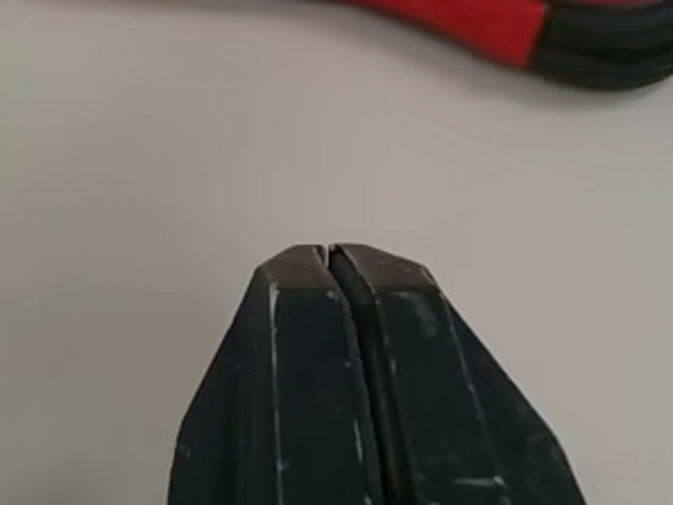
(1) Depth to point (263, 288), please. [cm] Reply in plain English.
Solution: Measured from the camera, point (263, 288) is 7.9 cm away.
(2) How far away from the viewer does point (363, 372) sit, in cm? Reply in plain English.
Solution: The distance between the lens and point (363, 372) is 7.2 cm.
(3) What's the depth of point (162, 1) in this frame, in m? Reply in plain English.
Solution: In this image, the depth of point (162, 1) is roughly 0.224 m.
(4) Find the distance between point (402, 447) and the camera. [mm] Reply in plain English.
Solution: From the lens, point (402, 447) is about 65 mm away.
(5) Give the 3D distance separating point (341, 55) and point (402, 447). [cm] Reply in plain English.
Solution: The Euclidean distance from point (341, 55) to point (402, 447) measures 16.3 cm.
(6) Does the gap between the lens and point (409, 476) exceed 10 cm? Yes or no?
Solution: No
